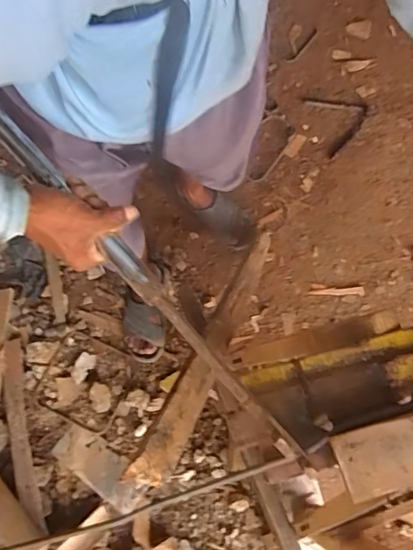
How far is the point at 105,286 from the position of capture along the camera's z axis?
1373 mm

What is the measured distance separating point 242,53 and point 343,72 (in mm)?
1155

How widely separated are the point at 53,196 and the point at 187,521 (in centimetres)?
97.0

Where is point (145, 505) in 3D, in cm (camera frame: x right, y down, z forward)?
(-14.5, 55.2, 118.5)

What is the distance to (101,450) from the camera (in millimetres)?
1231

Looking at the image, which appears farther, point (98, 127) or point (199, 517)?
point (199, 517)

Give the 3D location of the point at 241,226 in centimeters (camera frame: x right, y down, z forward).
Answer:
(10.1, -13.8, 142.4)

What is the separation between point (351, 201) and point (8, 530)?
48.13 inches

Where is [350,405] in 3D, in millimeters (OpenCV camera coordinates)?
(144, 130, 498)

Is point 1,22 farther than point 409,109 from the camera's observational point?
No

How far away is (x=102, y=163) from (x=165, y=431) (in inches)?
16.28

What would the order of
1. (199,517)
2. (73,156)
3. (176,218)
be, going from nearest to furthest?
1. (73,156)
2. (199,517)
3. (176,218)

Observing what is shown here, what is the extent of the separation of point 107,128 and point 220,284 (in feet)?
2.635

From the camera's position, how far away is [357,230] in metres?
1.426

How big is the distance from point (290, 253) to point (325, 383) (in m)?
0.931

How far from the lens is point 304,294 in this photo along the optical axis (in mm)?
1375

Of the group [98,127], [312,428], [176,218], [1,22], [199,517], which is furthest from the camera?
[176,218]

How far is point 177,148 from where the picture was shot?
2.427ft

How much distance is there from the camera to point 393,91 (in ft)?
5.139

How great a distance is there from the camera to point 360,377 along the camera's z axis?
1.693 feet

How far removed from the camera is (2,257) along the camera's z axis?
140.9 centimetres

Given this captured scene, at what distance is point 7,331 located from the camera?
4.292ft

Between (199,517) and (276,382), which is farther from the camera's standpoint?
(199,517)
